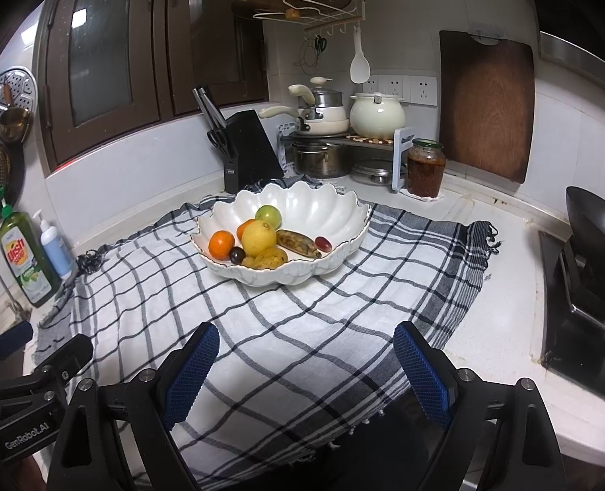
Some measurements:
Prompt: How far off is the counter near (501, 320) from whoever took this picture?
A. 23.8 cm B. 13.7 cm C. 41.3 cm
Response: A. 23.8 cm

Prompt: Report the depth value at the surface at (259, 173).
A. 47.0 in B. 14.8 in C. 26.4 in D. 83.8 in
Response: C. 26.4 in

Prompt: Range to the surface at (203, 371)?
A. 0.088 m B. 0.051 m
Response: A. 0.088 m

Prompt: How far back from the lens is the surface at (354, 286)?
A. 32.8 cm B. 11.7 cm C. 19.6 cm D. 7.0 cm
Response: A. 32.8 cm

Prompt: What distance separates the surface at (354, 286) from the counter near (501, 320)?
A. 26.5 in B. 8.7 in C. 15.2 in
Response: B. 8.7 in

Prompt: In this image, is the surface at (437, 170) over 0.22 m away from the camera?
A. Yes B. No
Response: A. Yes

